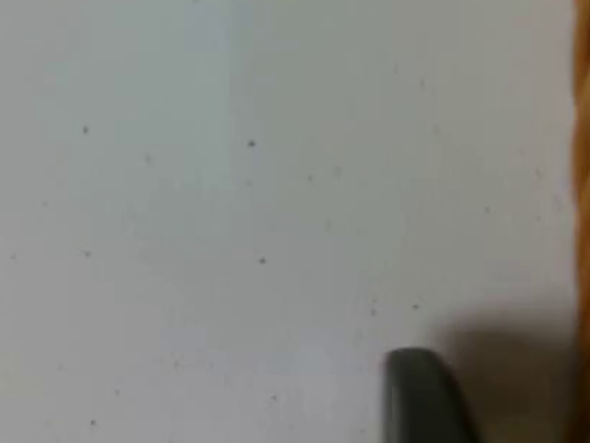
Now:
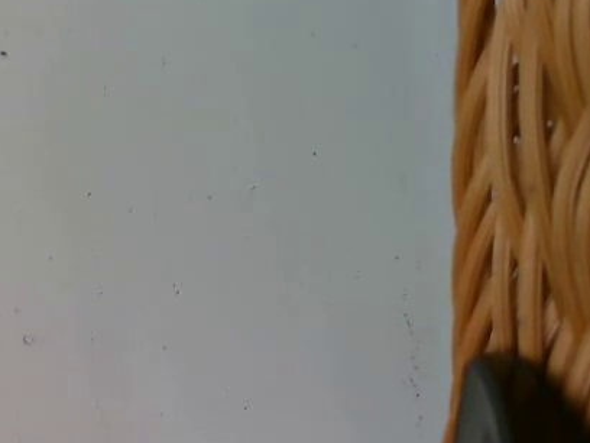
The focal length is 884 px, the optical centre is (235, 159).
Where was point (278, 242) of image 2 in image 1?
out of view
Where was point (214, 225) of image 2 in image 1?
out of view
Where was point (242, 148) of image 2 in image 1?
out of view
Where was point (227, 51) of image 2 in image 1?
out of view
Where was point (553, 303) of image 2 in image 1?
moved
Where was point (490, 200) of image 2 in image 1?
moved
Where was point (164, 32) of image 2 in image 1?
out of view
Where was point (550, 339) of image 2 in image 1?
moved
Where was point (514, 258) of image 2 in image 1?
moved
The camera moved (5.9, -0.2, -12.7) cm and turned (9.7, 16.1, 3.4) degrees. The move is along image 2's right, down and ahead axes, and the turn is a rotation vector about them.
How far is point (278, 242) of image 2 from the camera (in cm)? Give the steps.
Same point in image 1: out of view, so can't triangulate
Depth: about 29.3 cm
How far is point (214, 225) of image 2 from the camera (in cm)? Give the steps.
Same point in image 1: out of view, so can't triangulate
Depth: about 28.3 cm
